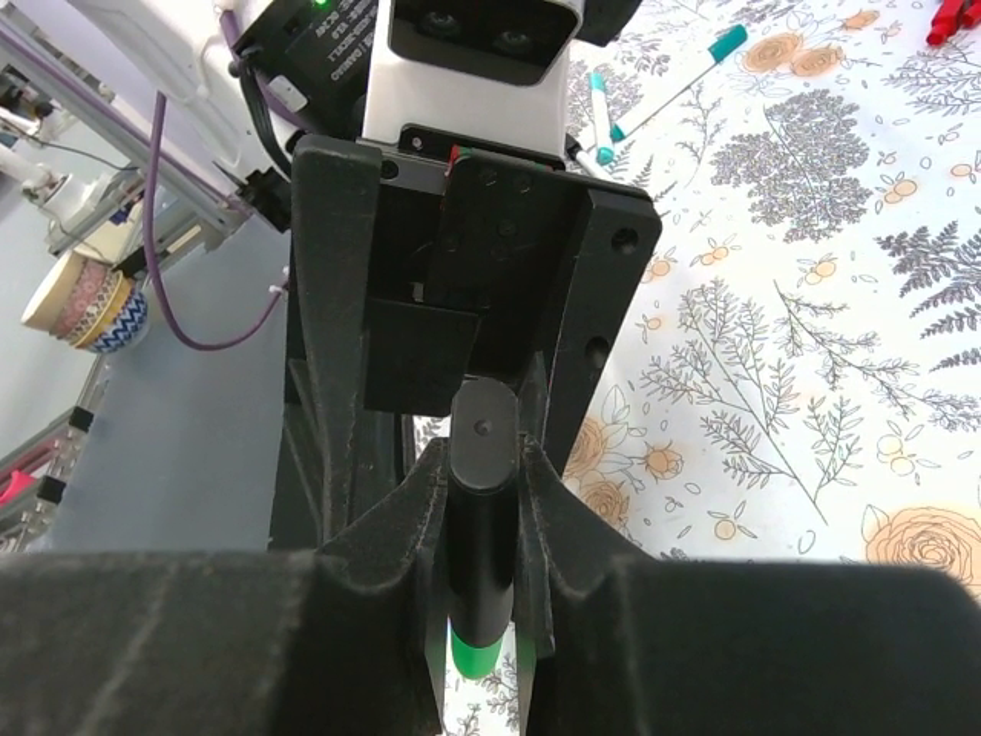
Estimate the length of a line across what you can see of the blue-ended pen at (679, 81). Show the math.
Physical size ≈ 12.3 cm
Endpoints: (612, 138), (743, 29)
Apparent size = √((743 - 612)² + (138 - 29)²) = 170 px
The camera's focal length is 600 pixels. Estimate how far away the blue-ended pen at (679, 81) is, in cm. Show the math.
Depth = focal length × physical size / apparent size = 600 × 12.3 / 170 = 43.4 cm
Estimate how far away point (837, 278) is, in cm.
30.6
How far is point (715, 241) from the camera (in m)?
0.365
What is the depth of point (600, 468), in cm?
32.5
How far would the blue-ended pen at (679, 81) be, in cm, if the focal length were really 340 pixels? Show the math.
Depth = focal length × physical size / apparent size = 340 × 12.3 / 170 = 24.6 cm
